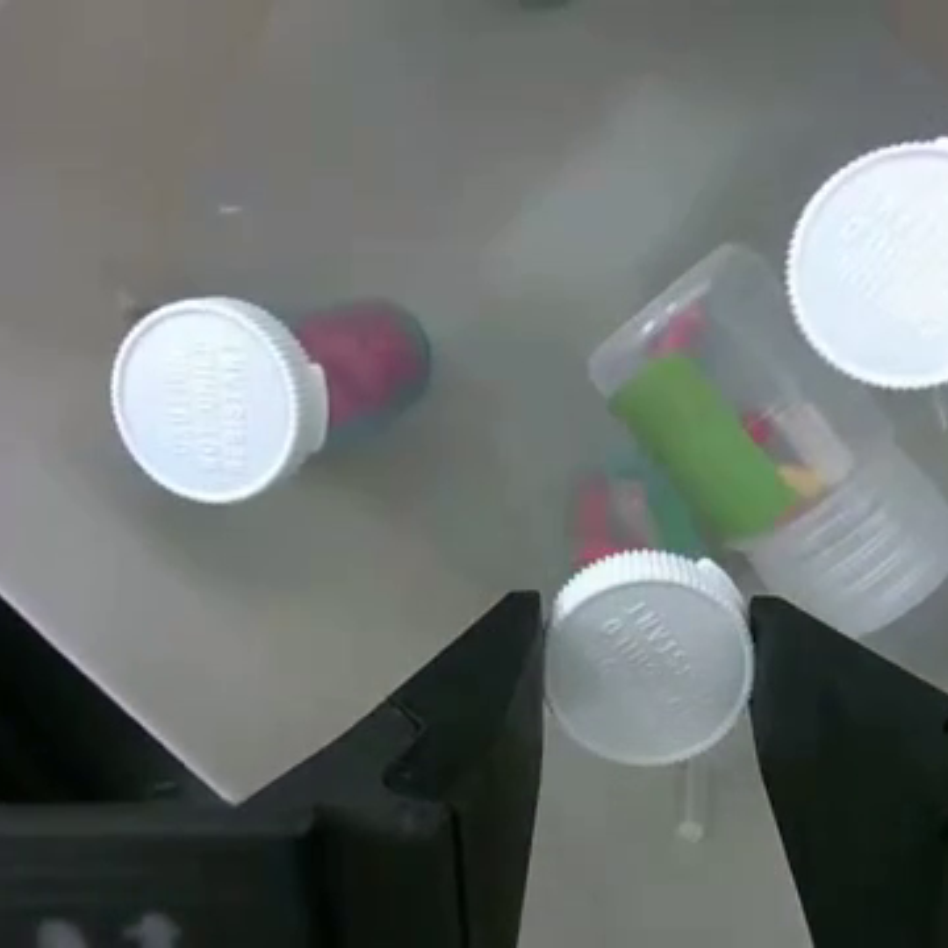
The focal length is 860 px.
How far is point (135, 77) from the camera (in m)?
0.142
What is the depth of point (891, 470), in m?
0.159
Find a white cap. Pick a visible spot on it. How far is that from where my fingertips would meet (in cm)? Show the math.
Where the fingertips would meet: at (650, 630), depth: about 11.0 cm
White cap: at (222, 396), depth: about 11.4 cm
Ahead = object depth - fingertip depth = 11.4 - 11.0 = 0.4 cm
Right of the fingertips: about -5.7 cm
Down from the fingertips: about -3.0 cm
Straight-line distance = sqrt(ahead^2 + right^2 + down^2) = sqrt(0.4^2 + (-5.7)^2 + (-3.0)^2) = 6.5 cm
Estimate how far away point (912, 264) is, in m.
0.098
